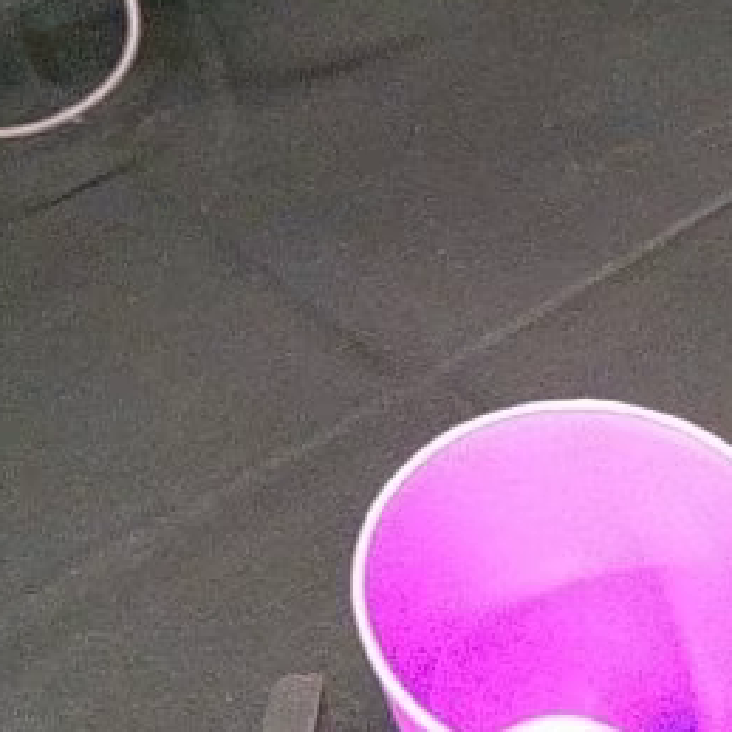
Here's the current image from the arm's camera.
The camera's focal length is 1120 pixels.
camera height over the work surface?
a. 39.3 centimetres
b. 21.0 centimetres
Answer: b
